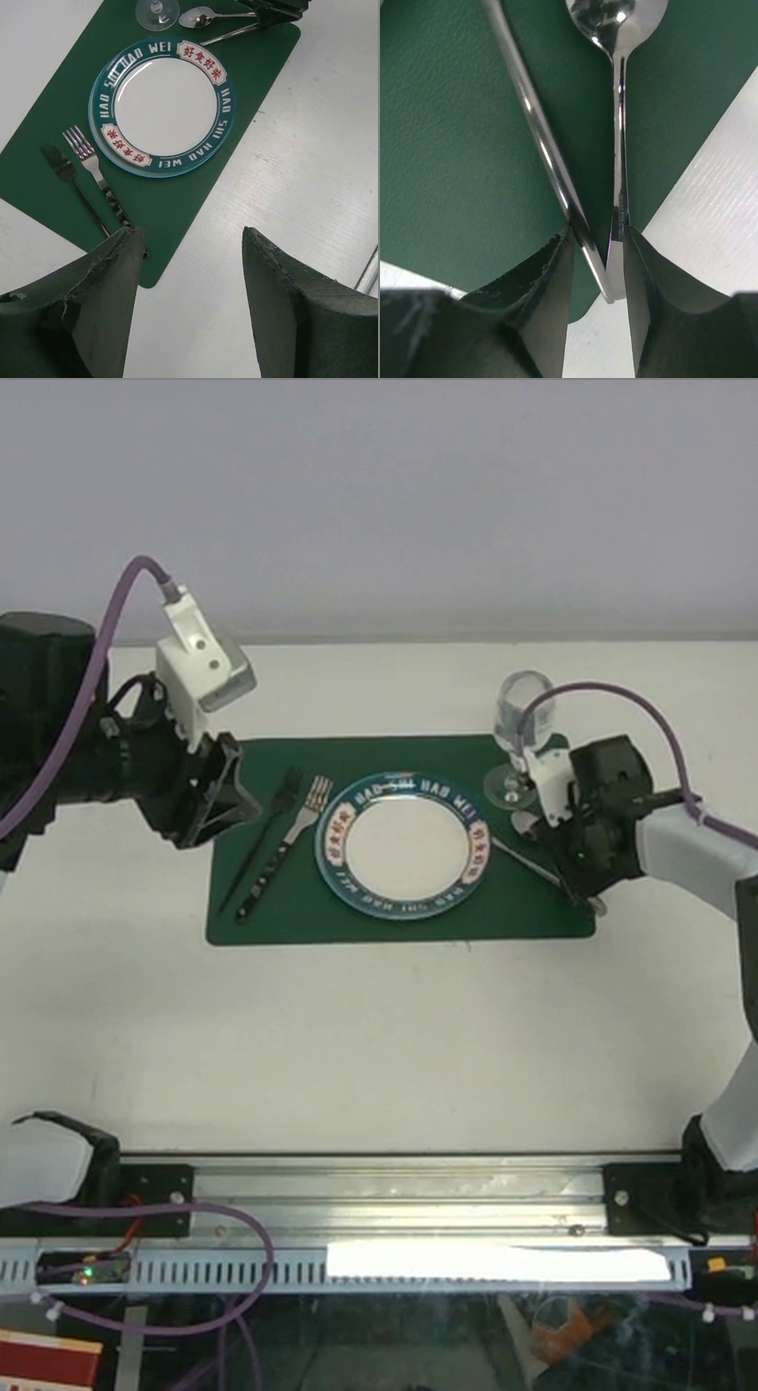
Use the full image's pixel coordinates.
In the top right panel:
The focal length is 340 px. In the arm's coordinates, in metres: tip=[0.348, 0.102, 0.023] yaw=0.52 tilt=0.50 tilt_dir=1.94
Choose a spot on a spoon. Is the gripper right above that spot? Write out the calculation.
Spoon: at (618, 24)
Where the gripper would land: (597, 226)
Offset right in the picture ≈ 0.008 m
Offset up in the picture ≈ 0.082 m
Picture right, in the arm's axes = (cos(yaw), sin(yaw)) = (cos(0.52), sin(0.52)) = (0.868, 0.497)
Picture up, in the arm's axes = (-sin(yaw), cos(yaw)) = (-0.497, 0.868)
Move = offset right * picture right + offset up * picture up = 0.008 * (0.868, 0.497) + 0.082 * (-0.497, 0.868) = (-0.034, 0.075) m
Target = tip + move = (0.348, 0.102) + (-0.034, 0.075) = (0.314, 0.177) m
Distance to move = sqrt((-0.034)^2 + 0.075^2) = 0.082 m
Lined up (within 0.02 m)? 0.082 >= 0.02, so no
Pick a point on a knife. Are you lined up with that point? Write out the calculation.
Knife: at (530, 110)
Where the gripper would land: (597, 226)
Offset right in the picture ≈ -0.025 m
Offset up in the picture ≈ 0.053 m
Picture right, in the arm's axes = (cos(yaw), sin(yaw)) = (cos(0.52), sin(0.52)) = (0.868, 0.497)
Picture up, in the arm's axes = (-sin(yaw), cos(yaw)) = (-0.497, 0.868)
Move = offset right * picture right + offset up * picture up = -0.025 * (0.868, 0.497) + 0.053 * (-0.497, 0.868) = (-0.048, 0.034) m
Target = tip + move = (0.348, 0.102) + (-0.048, 0.034) = (0.300, 0.136) m
Distance to move = sqrt((-0.048)^2 + 0.034^2) = 0.059 m
Lined up (within 0.02 m)? 0.059 >= 0.02, so no
